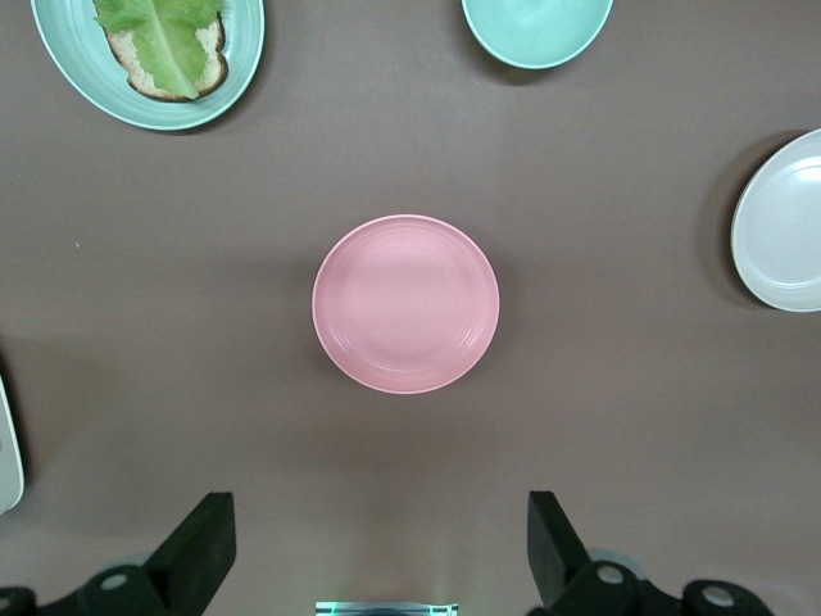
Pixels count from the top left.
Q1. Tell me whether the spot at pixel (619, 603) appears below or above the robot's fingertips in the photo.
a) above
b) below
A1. b

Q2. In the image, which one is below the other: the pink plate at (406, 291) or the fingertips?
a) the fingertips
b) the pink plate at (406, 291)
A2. a

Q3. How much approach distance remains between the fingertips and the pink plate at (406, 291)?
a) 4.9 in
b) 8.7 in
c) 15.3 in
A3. c

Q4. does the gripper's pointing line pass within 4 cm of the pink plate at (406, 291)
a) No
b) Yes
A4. a

